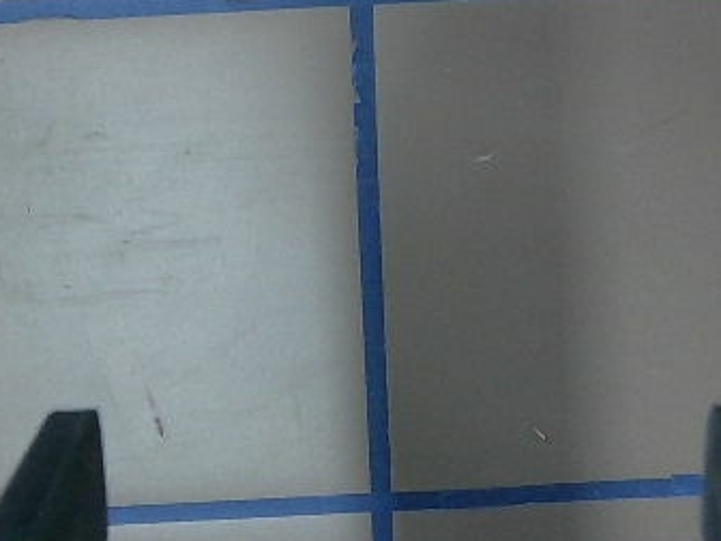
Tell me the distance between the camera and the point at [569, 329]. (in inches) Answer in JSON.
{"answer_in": 18.3}
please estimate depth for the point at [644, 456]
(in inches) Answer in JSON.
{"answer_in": 19.1}
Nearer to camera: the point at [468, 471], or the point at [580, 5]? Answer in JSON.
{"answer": "point at [580, 5]"}
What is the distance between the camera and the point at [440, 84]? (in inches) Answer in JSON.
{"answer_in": 16.9}
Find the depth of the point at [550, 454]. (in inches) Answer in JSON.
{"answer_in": 19.0}
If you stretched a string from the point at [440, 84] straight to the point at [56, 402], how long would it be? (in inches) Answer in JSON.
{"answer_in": 9.0}
